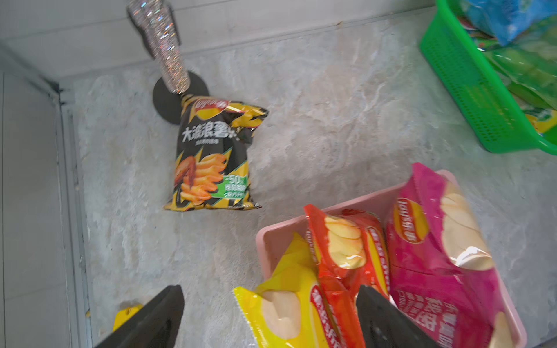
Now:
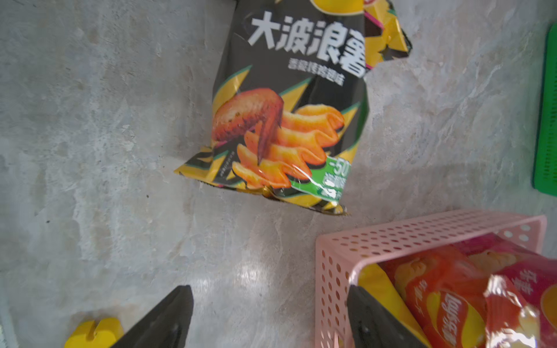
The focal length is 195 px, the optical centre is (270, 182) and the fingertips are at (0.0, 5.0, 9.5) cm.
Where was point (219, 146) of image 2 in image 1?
[175, 187]
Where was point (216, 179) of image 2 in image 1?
[177, 205]
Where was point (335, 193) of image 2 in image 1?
[236, 194]
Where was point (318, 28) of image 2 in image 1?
[203, 126]
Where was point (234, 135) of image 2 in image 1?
[180, 180]
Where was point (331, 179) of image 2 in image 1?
[229, 187]
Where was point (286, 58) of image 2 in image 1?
[194, 141]
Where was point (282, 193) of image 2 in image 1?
[211, 203]
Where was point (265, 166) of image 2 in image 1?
[194, 189]
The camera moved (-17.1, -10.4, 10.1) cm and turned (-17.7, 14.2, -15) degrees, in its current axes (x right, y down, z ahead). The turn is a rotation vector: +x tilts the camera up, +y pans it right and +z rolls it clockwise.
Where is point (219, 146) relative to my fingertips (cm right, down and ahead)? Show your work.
Match in image 1: (175, 187)
Lens distortion: small
With the camera's turn undone = (175, 187) rotated by (17.7, -14.2, 15) degrees = (107, 81)
Shift in x = 107 - 219 = -112 px
Pixels from centre = 107 - 270 = -163 px
Depth = (focal length · move right - pixels from centre · move ahead) / shift = (195 · (-17.1) - (-163) · 10.1) / (-112) = (-3334.5 - (-1646.3)) / (-112) = -1688.2 / (-112) = 15.1 cm
Right of the camera ≈ -4.0 cm
Down from the camera ≈ -2.6 cm
Offset = (right, down, depth) - fingertips = (-4.0, -2.6, 15.1) - (0.0, 5.0, 9.5) = (-4.0, -7.6, 5.6) cm
Between the fingers? no
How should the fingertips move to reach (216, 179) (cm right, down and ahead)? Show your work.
Match in image 1: (177, 205)
Lens distortion: small
With the camera's turn undone = (177, 205) rotated by (17.7, -14.2, 15) degrees = (109, 105)
Shift in x = 109 - 216 = -107 px
Pixels from centre = 109 - 270 = -161 px
Depth = (focal length · move right - pixels from centre · move ahead) / shift = (195 · (-17.1) - (-161) · 10.1) / (-107) = (-3334.5 - (-1626.1)) / (-107) = -1708.4 / (-107) = 16.0 cm
Right of the camera = (x - centre x) · depth / focal length = (216 - 270) · 16.0 / 195 = -4.4 cm
Down from the camera = (y - centre y) · depth / focal length = (179 - 182) · 16.0 / 195 = -0.2 cm
Offset = (right, down, depth) - fingertips = (-4.4, -0.2, 16.0) - (0.0, 5.0, 9.5) = (-4.4, -5.2, 6.5) cm
Between the fingers? no
